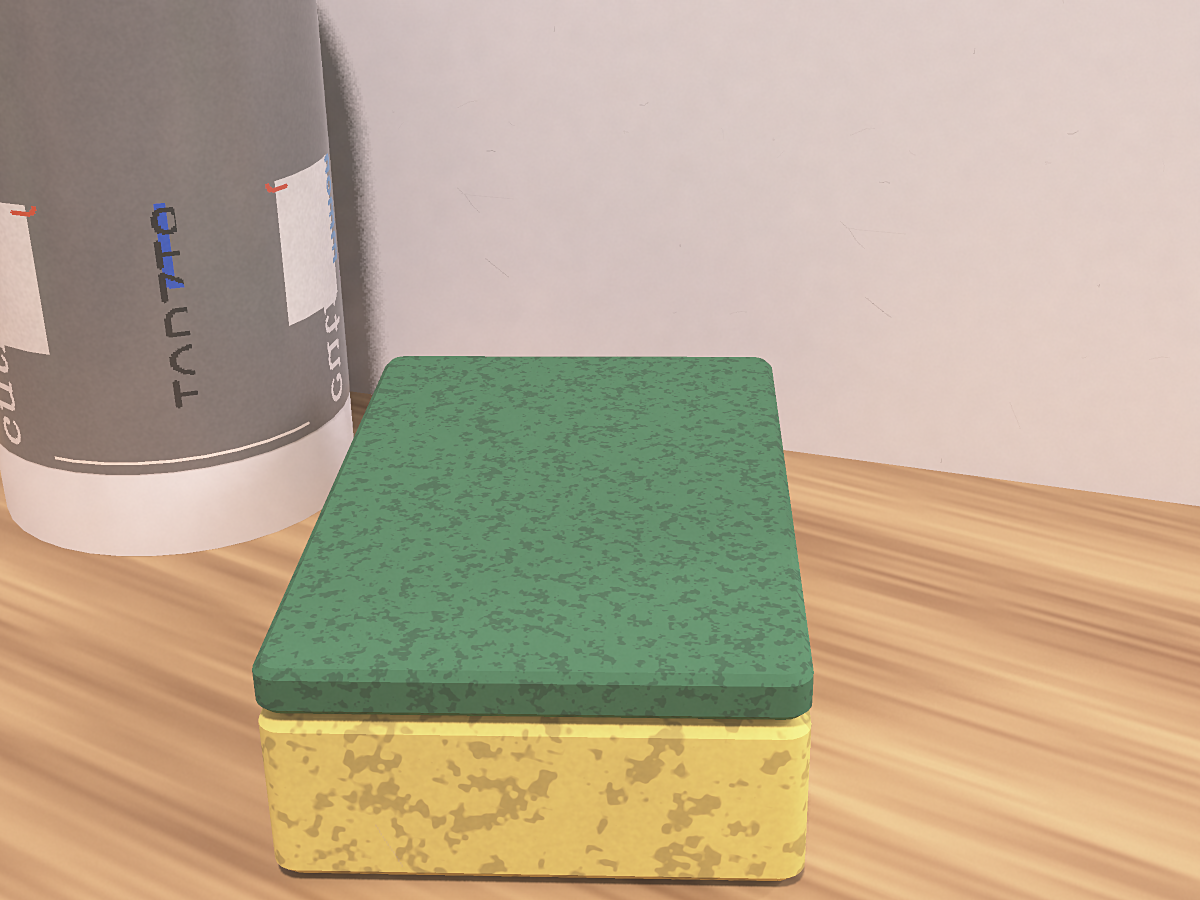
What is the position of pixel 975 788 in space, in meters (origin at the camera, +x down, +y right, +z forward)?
(0.043, 0.048, 0.208)

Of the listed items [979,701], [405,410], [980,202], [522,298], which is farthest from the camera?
[522,298]

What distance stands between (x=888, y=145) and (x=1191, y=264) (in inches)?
2.09

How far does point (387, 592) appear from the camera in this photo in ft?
0.646

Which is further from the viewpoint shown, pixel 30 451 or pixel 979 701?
pixel 30 451

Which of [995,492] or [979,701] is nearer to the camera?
[979,701]

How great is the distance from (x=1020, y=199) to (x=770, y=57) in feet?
0.158

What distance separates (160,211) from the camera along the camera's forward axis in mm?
246

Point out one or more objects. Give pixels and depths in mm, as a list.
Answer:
- sponge (547,630): 188 mm

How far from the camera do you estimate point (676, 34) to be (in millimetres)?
278

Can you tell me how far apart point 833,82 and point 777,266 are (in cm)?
3.4

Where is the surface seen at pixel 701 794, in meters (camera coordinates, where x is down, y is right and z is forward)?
(0.039, 0.012, 0.185)

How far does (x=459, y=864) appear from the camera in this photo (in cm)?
19.1

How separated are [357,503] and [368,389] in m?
0.114

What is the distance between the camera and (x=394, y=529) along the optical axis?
0.212 m

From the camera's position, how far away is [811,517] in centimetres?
27.8

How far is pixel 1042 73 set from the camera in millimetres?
260

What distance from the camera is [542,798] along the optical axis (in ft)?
0.612
